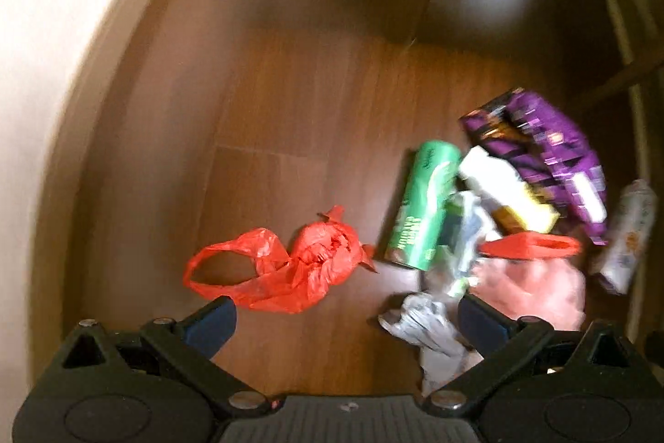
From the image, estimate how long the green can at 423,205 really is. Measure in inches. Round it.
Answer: About 6 in
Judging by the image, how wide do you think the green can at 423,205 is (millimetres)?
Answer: About 49 mm
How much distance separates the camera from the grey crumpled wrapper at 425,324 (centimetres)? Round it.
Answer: About 34 cm
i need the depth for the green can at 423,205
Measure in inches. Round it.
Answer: About 14 in
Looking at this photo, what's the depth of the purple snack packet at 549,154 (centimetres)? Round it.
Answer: About 33 cm
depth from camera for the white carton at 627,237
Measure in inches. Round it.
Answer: About 14 in
